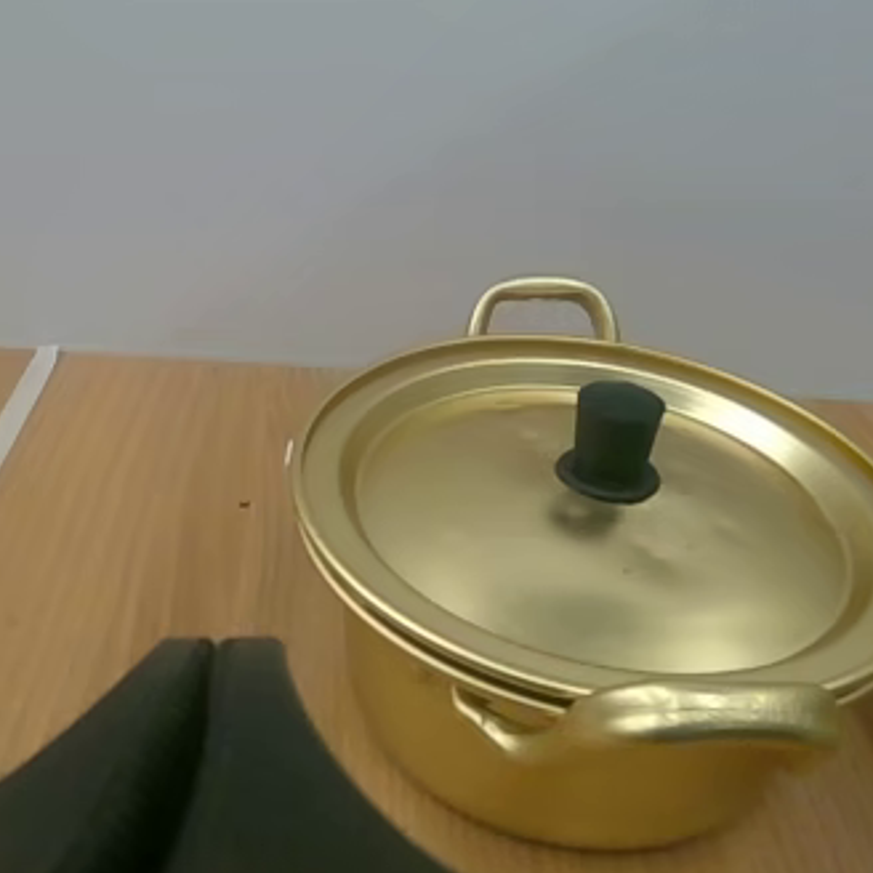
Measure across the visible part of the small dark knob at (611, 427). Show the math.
True span ~ 3.1 cm
Endpoints: (606, 498), (615, 382)
Apparent span = sqrt((615 - 606)**2 + (498 - 382)**2) = 116 px
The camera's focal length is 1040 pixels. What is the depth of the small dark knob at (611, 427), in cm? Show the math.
Depth = focal length * true span / apparent span = 1040 * 3.1 / 116 = 27.8 cm
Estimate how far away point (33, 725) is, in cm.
29.4
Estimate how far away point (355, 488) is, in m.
0.285
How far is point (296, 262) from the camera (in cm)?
46.7
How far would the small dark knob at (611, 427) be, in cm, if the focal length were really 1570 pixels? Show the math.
Depth = focal length * true span / apparent span = 1570 * 3.1 / 116 = 42.0 cm
